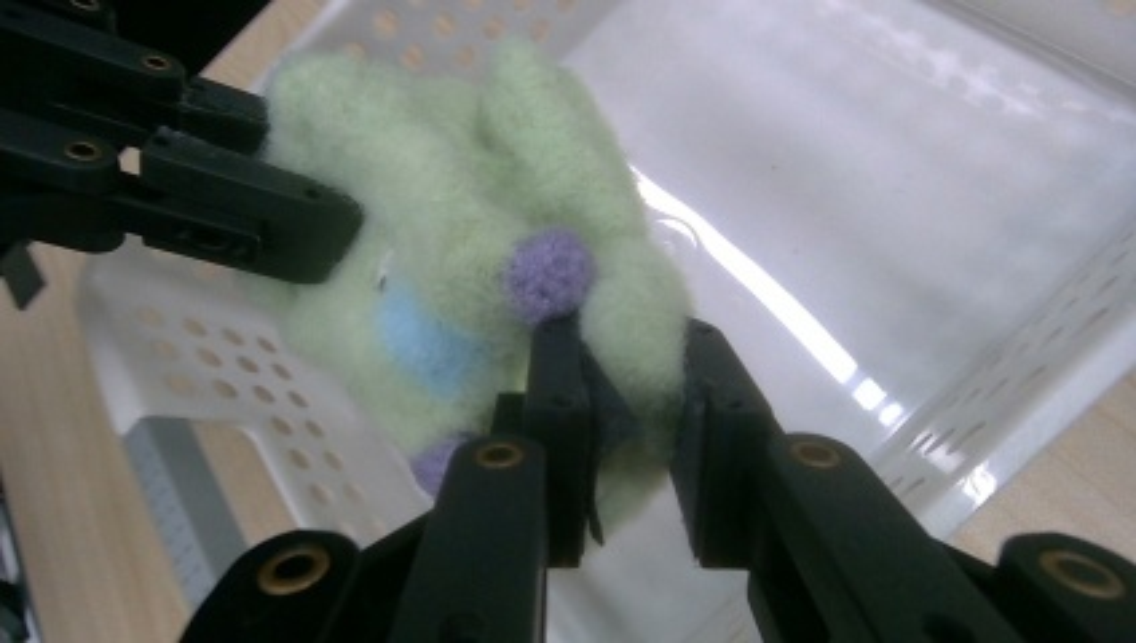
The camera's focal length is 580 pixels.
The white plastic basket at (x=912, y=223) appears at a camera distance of 18.6 centimeters.
